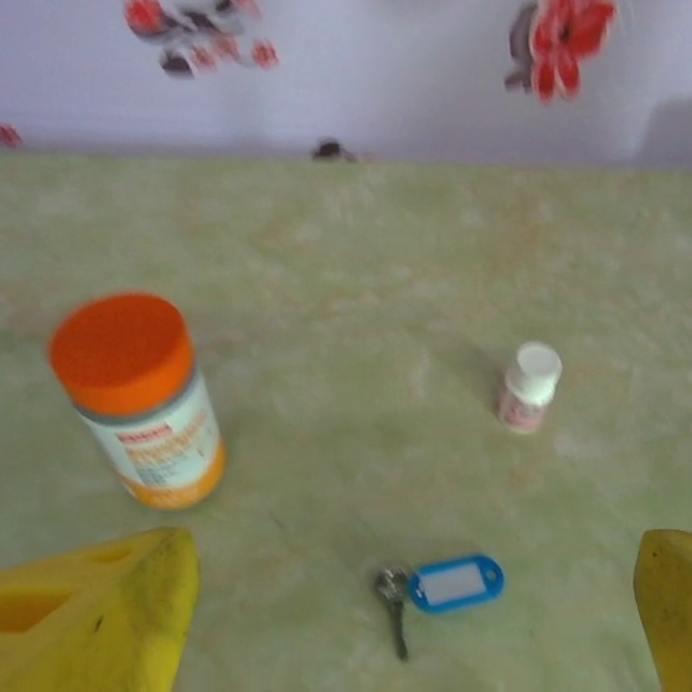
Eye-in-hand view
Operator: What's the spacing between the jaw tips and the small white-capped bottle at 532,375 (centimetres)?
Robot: roughly 22.3 cm
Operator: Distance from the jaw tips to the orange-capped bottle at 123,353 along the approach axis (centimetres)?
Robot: roughly 11.9 cm
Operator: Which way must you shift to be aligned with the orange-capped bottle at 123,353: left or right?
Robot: left
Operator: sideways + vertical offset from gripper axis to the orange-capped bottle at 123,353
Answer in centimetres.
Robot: left: 11.5 cm, down: 3.7 cm
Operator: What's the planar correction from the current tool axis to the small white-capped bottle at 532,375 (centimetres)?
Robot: right: 6.2 cm, down: 9.2 cm
